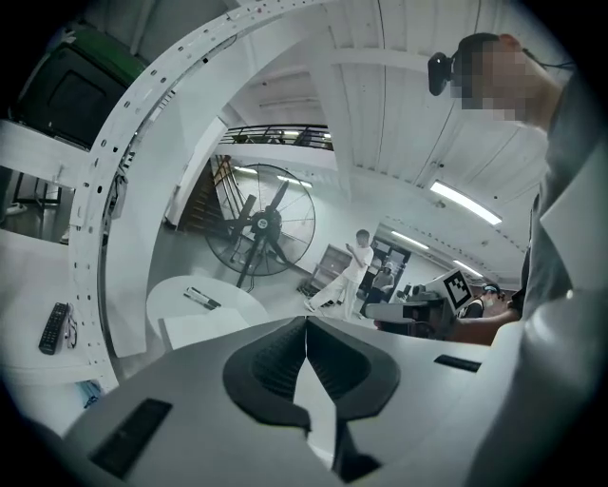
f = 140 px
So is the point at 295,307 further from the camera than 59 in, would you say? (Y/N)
Y.
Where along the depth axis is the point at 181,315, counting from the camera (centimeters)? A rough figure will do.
36 cm.
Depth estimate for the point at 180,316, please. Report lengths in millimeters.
352 mm.
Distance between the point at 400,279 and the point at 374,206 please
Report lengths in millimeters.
2769 mm.
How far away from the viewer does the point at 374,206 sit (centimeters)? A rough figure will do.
353 cm.
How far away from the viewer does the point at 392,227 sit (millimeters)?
3970 mm.
